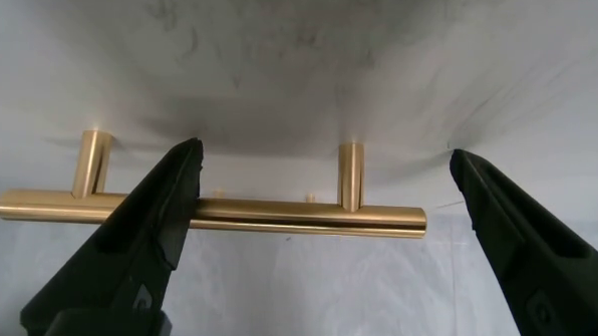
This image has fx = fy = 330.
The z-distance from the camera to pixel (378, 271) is 0.505 m.
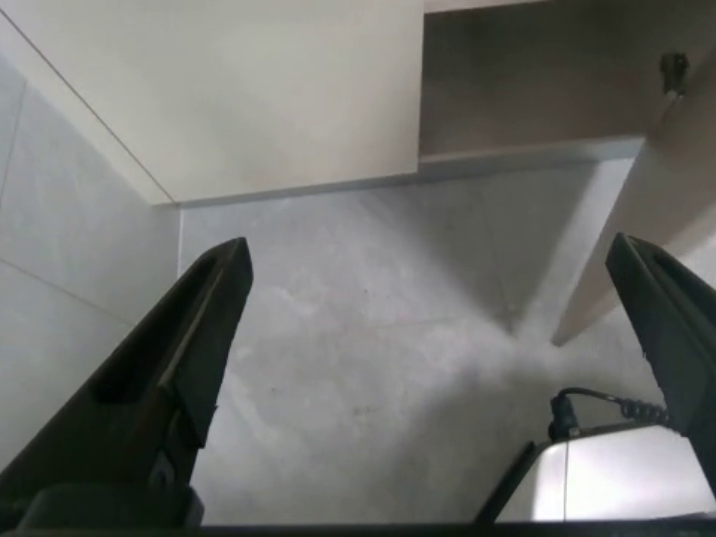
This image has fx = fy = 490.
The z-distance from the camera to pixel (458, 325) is 0.802 m.
